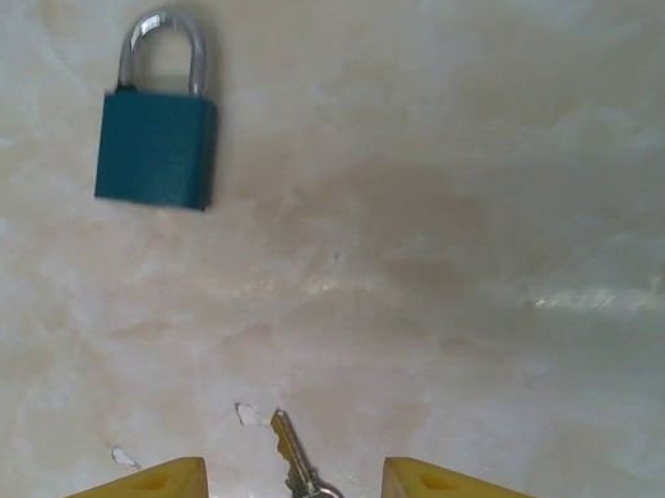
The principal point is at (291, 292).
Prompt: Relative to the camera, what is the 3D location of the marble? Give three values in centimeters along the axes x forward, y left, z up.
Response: 14.7, -4.4, 0.9

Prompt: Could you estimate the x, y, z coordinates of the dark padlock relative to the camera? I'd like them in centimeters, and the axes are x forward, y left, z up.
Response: 15.4, 4.1, 4.8

